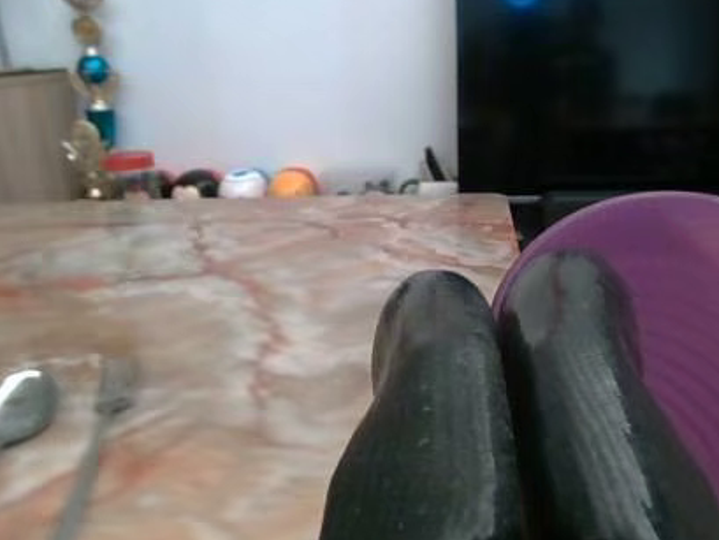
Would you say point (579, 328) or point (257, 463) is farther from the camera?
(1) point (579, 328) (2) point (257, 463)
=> 2
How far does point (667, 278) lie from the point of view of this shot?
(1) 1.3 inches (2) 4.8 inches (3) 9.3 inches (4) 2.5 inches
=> 2
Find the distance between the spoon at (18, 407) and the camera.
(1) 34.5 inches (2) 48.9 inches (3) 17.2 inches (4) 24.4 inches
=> 3
